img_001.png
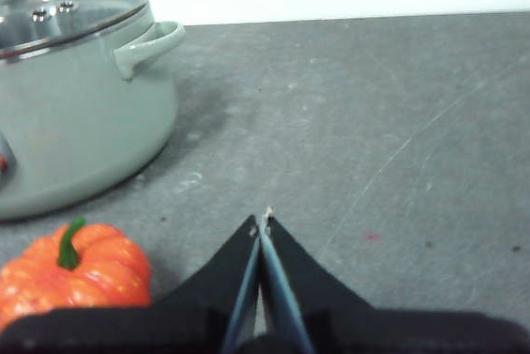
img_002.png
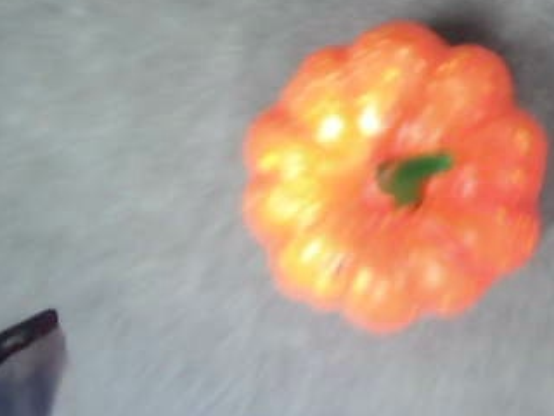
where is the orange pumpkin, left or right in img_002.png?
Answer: right
